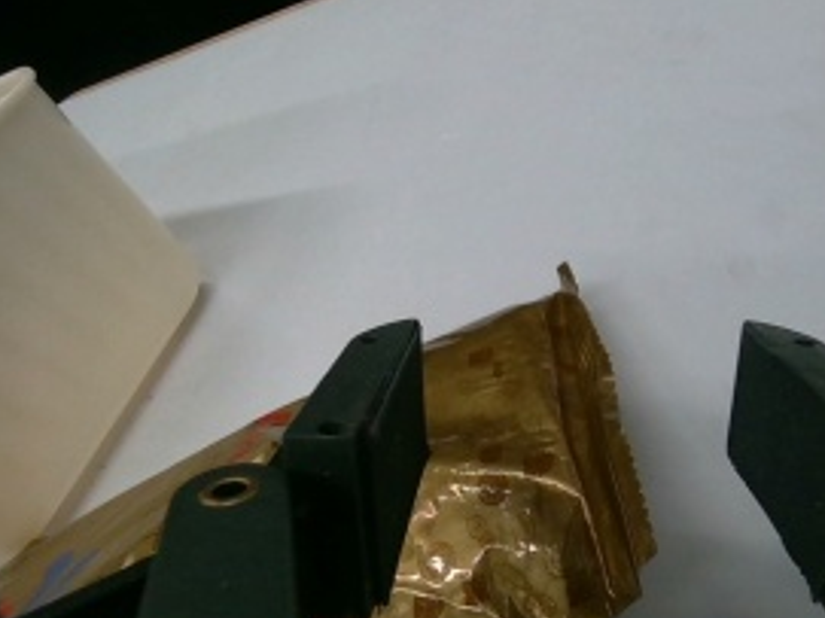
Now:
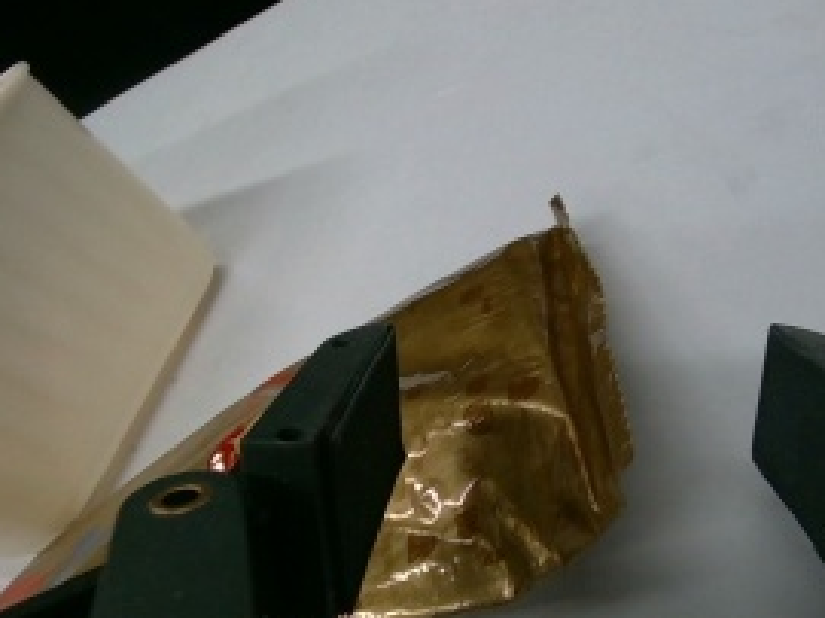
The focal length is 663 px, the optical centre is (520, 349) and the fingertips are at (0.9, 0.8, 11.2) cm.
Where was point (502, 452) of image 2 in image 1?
[514, 524]
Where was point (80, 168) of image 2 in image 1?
[76, 179]
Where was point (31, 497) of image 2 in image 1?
out of view
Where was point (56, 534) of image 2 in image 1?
[14, 554]
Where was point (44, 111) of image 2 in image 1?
[46, 119]
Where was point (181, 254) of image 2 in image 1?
[168, 270]
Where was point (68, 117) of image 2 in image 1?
[66, 124]
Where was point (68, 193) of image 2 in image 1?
[62, 202]
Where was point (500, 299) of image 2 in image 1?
[512, 366]
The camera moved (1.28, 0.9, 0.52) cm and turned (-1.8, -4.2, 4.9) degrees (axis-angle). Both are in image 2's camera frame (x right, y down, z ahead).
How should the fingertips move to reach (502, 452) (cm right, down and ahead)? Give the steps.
In image 1: (514, 524)
Lens distortion: small
Without the rotation = (514, 524) rotated by (1.8, 4.2, -4.9) degrees = (576, 500)
Disparity in x = 576 − 502 = 74 px
Pixels from centre = 576 − 520 = 56 px
Depth = (focal length × move right − pixels from centre × move ahead) / disparity = (663 × 1.28 − 56 × 0.52) / 74 = (848.64 − 29.12) / 74 = 819.52 / 74 = 11.1 cm
Right of the camera = (x − centre x) × depth / focal length = (502 − 520) × 11.1 / 663 = -0.3 cm
Down from the camera = (y − centre y) × depth / focal length = (452 − 349) × 11.1 / 663 = 1.7 cm
Offset = (right, down, depth) − fingertips = (-0.3, 1.7, 11.1) − (0.9, 0.8, 11.2) = (-1.2, 0.9, -0.1) cm
Between the fingers? yes
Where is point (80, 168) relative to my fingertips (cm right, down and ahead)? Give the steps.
In image 1: (76, 179)
Lens distortion: small
Without the rotation = (76, 179) rotated by (1.8, 4.2, -4.9) degrees = (127, 200)
Disparity in x = 127 − 80 = 47 px
Pixels from centre = 127 − 520 = -393 px
Depth = (focal length × move right − pixels from centre × move ahead) / disparity = (663 × 1.28 − (-393) × 0.52) / 47 = (848.64 − (-204.36)) / 47 = 1053 / 47 = 22.4 cm
Right of the camera ≈ -15.1 cm
Down from the camera ≈ -6.1 cm
Offset = (right, down, depth) − fingertips = (-15.1, -6.1, 22.4) − (0.9, 0.8, 11.2) = (-16.0, -6.9, 11.2) cm
Between the fingers? no
